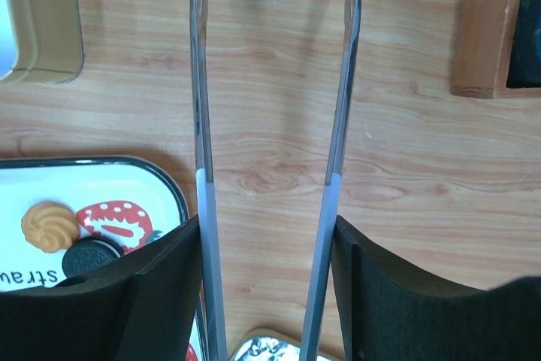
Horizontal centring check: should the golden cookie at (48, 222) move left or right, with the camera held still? Right.
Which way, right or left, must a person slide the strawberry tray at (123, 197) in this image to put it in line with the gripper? Right.
